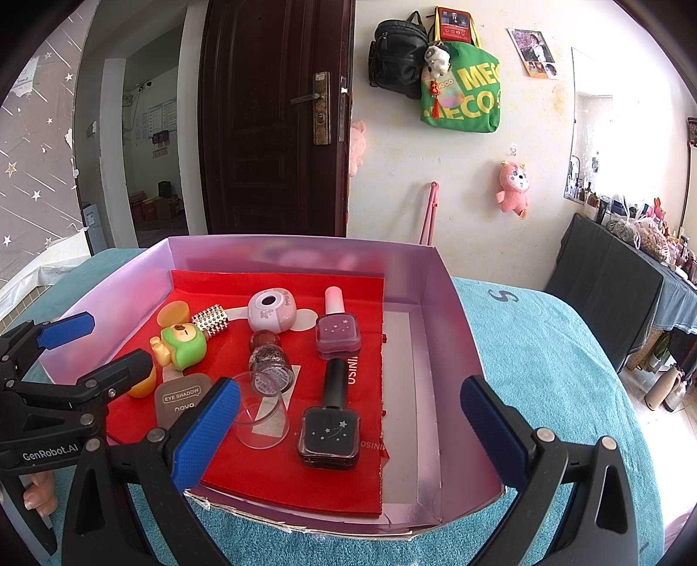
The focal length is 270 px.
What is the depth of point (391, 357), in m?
0.214
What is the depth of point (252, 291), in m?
0.274
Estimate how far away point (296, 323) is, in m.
0.244
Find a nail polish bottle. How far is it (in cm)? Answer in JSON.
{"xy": [337, 335], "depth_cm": 20.4}
